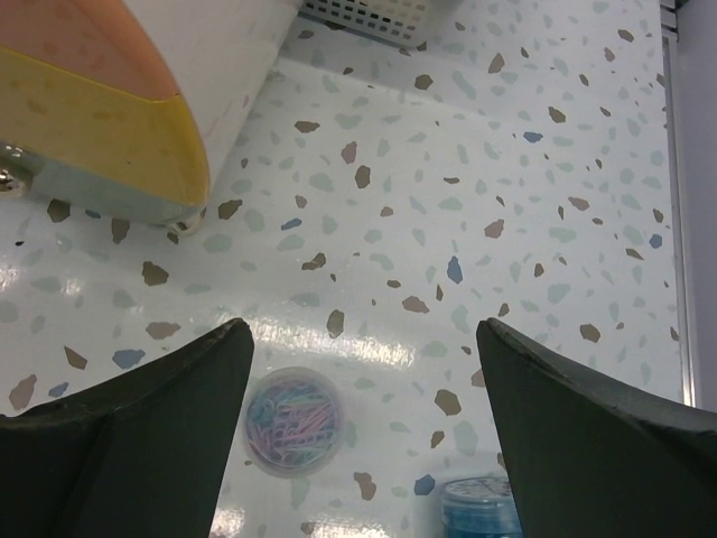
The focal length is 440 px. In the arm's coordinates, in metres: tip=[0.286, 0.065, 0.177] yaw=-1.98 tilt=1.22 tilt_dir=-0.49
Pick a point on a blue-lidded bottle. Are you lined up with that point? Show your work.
Blue-lidded bottle: pixel (478, 504)
Where the gripper would land, going straight down: (320, 379)
Error right in the image ≈ 0.087 m
Error up in the image ≈ -0.073 m
Image right, in the arm's axes = (cos(yaw), sin(yaw)) = (cos(-1.98), sin(-1.98)) = (-0.398, -0.917)
Image up, in the arm's axes = (-sin(yaw), cos(yaw)) = (0.917, -0.398)
Move = error right × image right + error up × image up = 0.087 × (-0.398, -0.917) + (-0.073) × (0.917, -0.398) = (-0.102, -0.051) m
Target = tip + move = (0.286, 0.065) + (-0.102, -0.051) = (0.184, 0.014) m
Distance to move = √((-0.102)² + (-0.051)²) = 0.114 m
Lined up (within 0.02 m)? 0.114 ≥ 0.02, so no
